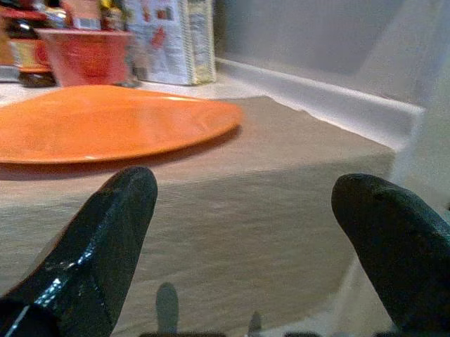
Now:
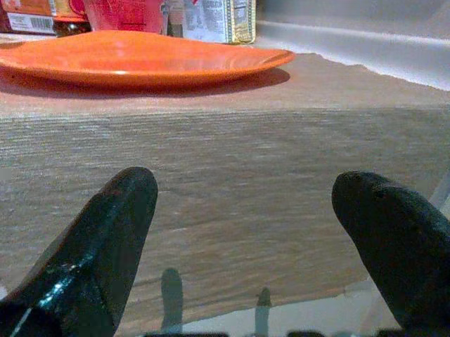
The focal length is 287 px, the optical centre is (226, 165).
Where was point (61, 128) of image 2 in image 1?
[35, 213]
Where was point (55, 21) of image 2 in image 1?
[20, 72]
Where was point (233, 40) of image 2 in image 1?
[195, 82]
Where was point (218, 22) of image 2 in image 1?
[180, 67]
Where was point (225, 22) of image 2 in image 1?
[186, 66]
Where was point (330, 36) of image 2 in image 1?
[280, 79]
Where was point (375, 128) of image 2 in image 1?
[311, 180]
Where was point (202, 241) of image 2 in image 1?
[170, 289]
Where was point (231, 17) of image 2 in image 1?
[192, 62]
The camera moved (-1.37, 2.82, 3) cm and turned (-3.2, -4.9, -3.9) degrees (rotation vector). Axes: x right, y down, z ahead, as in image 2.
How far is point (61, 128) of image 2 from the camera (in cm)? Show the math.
Same point in image 1: (35, 213)
Lens distortion: small
With the camera's turn undone = (35, 213) rotated by (3.2, 4.9, 3.9) degrees = (68, 183)
Shift in y = 183 − 128 = 55 px
Pixels from centre = 183 − 165 = 18 px
Depth = (focal length × move down − pixels from centre × move ahead) ÷ shift = (287 × 2.82 − 18 × 3) ÷ 55 = (809.34 − 54) ÷ 55 = 755.34 ÷ 55 = 13.7 cm
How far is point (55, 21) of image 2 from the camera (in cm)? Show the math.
Same point in image 1: (20, 72)
Lens distortion: small
With the camera's turn undone = (20, 72) rotated by (3.2, 4.9, 3.9) degrees = (58, 47)
Shift in y = 47 − 21 = 26 px
Pixels from centre = 47 − 165 = -118 px
Depth = (focal length × move down − pixels from centre × move ahead) ÷ shift = (287 × 2.82 − (-118) × 3) ÷ 26 = (809.34 − (-354)) ÷ 26 = 1163.34 ÷ 26 = 44.7 cm
